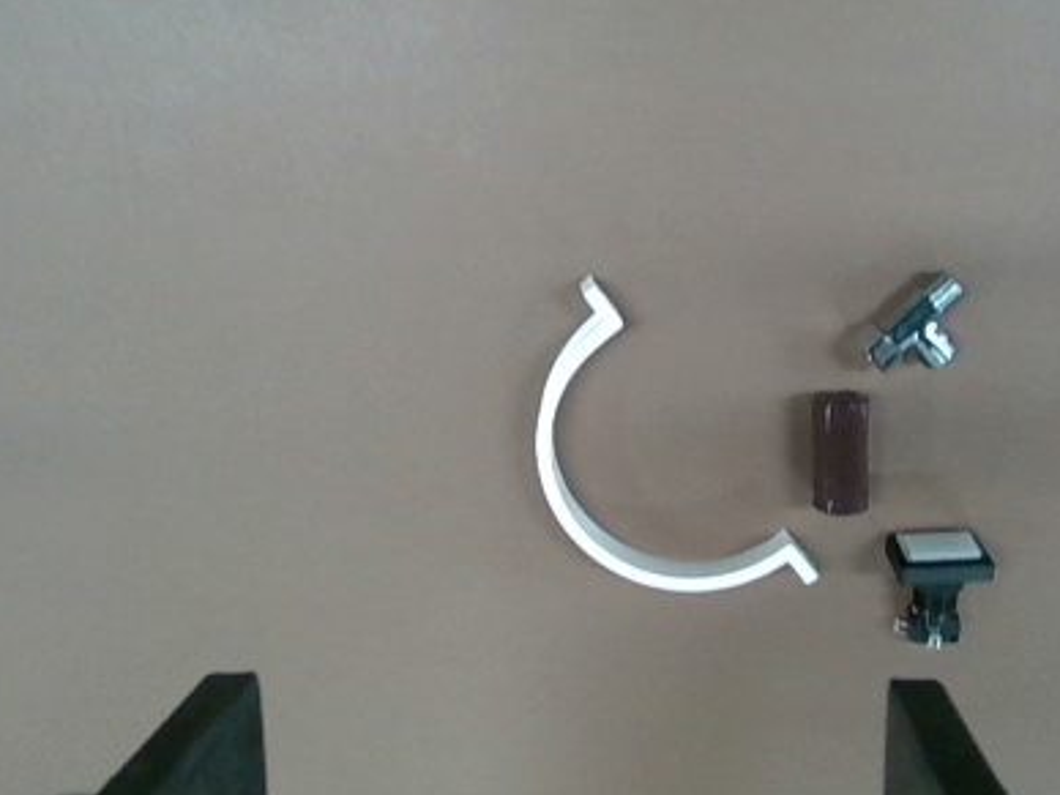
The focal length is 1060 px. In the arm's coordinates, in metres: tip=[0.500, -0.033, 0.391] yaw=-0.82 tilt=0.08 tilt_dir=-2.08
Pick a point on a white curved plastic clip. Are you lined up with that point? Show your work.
White curved plastic clip: at (665, 572)
Going straight down, the gripper lands at: (600, 336)
Gap right in the image ≈ 0.031 m
Gap up in the image ≈ -0.129 m
Image right, in the arm's axes = (cos(yaw), sin(yaw)) = (cos(-0.82), sin(-0.82)) = (0.682, -0.731)
Image up, in the arm's axes = (-sin(yaw), cos(yaw)) = (0.731, 0.682)
Move = gap right × image right + gap up × image up = 0.031 × (0.682, -0.731) + (-0.129) × (0.731, 0.682) = (-0.073, -0.111) m
Goal = tip + move = (0.500, -0.033) + (-0.073, -0.111) = (0.427, -0.144) m
Distance to move = √((-0.073)² + (-0.111)²) = 0.133 m
Lined up (within 0.02 m)? 0.133 ≥ 0.02, so no
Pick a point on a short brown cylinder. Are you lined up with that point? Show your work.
Short brown cylinder: at (840, 413)
Going straight down, the gripper lands at: (600, 336)
Gap right in the image ≈ 0.121 m
Gap up in the image ≈ -0.042 m
Image right, in the arm's axes = (cos(yaw), sin(yaw)) = (cos(-0.82), sin(-0.82)) = (0.682, -0.731)
Image up, in the arm's axes = (-sin(yaw), cos(yaw)) = (0.731, 0.682)
Move = gap right × image right + gap up × image up = 0.121 × (0.682, -0.731) + (-0.042) × (0.731, 0.682) = (0.052, -0.117) m
Goal = tip + move = (0.500, -0.033) + (0.052, -0.117) = (0.552, -0.150) m
Distance to move = √(0.052² + (-0.117)²) = 0.128 m
Lined up (within 0.02 m)? 0.128 ≥ 0.02, so no
